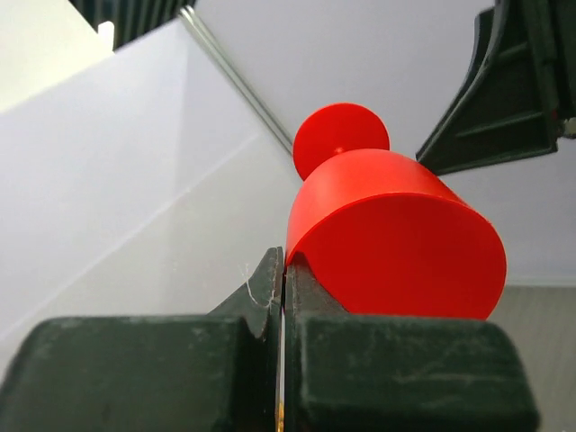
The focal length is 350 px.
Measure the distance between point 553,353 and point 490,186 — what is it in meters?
0.305

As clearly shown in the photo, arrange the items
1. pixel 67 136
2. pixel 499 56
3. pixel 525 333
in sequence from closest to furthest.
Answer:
pixel 499 56
pixel 525 333
pixel 67 136

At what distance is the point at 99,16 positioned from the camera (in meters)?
3.126

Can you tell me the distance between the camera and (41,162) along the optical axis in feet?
2.417

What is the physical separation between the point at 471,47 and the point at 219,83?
628 millimetres

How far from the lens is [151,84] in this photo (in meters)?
0.868

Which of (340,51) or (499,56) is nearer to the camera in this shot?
(499,56)

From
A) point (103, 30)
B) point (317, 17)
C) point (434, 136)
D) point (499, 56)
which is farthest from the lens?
point (103, 30)

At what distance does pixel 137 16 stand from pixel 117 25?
20.0cm

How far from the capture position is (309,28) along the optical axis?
732mm

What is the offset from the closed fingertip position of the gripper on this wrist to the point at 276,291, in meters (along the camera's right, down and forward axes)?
(-0.001, 0.004, -0.051)

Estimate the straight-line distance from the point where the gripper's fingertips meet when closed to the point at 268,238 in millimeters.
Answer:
800

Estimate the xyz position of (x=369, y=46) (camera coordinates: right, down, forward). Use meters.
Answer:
(0.154, -0.325, 0.666)

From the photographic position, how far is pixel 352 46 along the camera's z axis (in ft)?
2.266

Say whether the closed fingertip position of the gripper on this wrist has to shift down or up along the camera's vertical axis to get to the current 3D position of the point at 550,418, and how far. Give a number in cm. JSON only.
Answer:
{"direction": "down", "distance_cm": 26.7}

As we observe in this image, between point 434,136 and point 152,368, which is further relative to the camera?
point 434,136

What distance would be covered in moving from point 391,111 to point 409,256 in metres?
0.624

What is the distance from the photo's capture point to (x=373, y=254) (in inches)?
6.67

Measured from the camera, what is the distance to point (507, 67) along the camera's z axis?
0.207 meters

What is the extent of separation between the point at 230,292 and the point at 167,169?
1.107 feet

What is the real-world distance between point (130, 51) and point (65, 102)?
203mm

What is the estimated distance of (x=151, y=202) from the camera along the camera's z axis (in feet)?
2.706

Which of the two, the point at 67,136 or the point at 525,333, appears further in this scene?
the point at 67,136

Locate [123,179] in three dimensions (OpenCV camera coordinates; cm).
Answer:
(-37.8, -8.7, 80.5)

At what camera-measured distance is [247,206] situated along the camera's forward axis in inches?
36.70

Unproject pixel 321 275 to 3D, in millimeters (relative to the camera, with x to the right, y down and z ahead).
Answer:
(16, 28, 171)

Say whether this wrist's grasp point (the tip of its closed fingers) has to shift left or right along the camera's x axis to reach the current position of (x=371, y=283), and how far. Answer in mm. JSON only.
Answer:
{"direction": "right", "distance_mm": 42}
